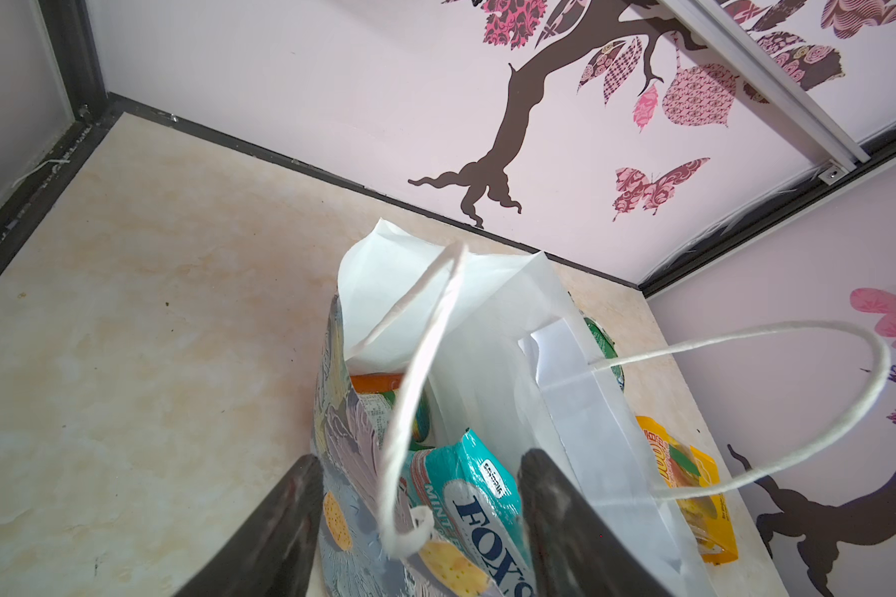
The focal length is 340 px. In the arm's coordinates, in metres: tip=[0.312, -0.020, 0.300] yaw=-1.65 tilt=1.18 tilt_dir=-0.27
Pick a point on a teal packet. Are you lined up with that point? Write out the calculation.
Teal packet: at (456, 478)
Going straight down, the gripper lands at: (280, 542)
Offset right in the image ≈ 0.088 m
Offset up in the image ≈ 0.026 m
Image right, in the arm's axes = (cos(yaw), sin(yaw)) = (cos(-1.65), sin(-1.65)) = (-0.079, -0.997)
Image up, in the arm's axes = (-sin(yaw), cos(yaw)) = (0.997, -0.079)
Move = offset right * image right + offset up * image up = 0.088 * (-0.079, -0.997) + 0.026 * (0.997, -0.079) = (0.019, -0.090) m
Target = tip + move = (0.312, -0.020) + (0.019, -0.090) = (0.331, -0.110) m
Length of the move = sqrt(0.019^2 + (-0.090)^2) = 0.092 m
Lined up (within 0.02 m)? 0.092 >= 0.02, so no
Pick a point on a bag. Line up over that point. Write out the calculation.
Bag: at (553, 393)
Going straight down, the gripper lands at: (280, 542)
Offset right in the image ≈ 0.137 m
Offset up in the image ≈ 0.070 m
Image right, in the arm's axes = (cos(yaw), sin(yaw)) = (cos(-1.65), sin(-1.65)) = (-0.079, -0.997)
Image up, in the arm's axes = (-sin(yaw), cos(yaw)) = (0.997, -0.079)
Move = offset right * image right + offset up * image up = 0.137 * (-0.079, -0.997) + 0.070 * (0.997, -0.079) = (0.059, -0.142) m
Target = tip + move = (0.312, -0.020) + (0.059, -0.142) = (0.371, -0.162) m
Length of the move = sqrt(0.059^2 + (-0.142)^2) = 0.154 m
Lined up already (within 0.02 m)? 0.154 >= 0.02, so no
